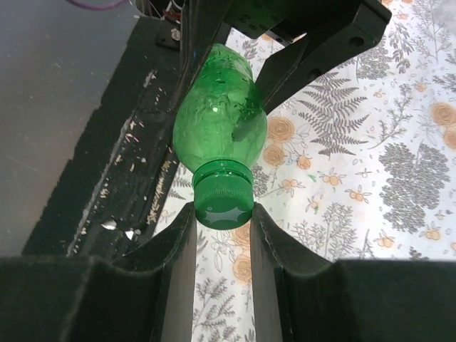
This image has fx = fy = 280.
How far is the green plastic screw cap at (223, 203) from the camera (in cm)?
14.0
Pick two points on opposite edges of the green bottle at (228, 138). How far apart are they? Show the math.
True size ≈ 5.4 cm
Edge pixels: (173, 128), (262, 144)
Apparent size = √((262 - 173)² + (144 - 128)²) = 90 px
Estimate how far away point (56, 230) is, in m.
0.332
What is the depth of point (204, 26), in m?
0.161
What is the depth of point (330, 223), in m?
0.337
